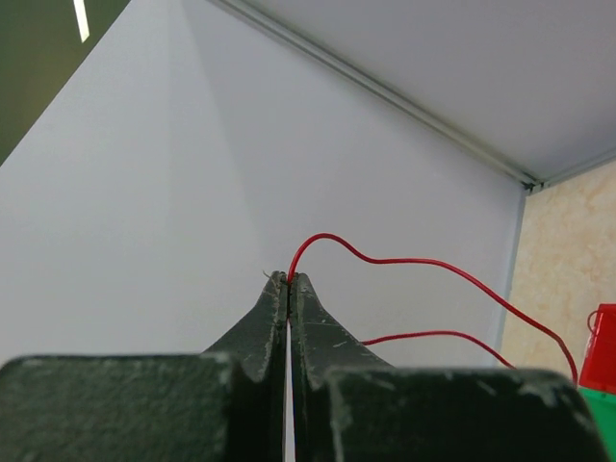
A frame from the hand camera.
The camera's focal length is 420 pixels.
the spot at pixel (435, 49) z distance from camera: 80.5 cm.
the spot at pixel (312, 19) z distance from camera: 84.7 cm.
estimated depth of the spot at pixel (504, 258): 93.5 cm.
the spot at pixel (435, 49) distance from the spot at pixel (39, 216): 75.8 cm.
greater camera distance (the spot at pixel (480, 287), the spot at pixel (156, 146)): The spot at pixel (480, 287).
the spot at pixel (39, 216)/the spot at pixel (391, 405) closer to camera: The spot at pixel (391, 405).
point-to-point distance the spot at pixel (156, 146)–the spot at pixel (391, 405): 76.4 cm.
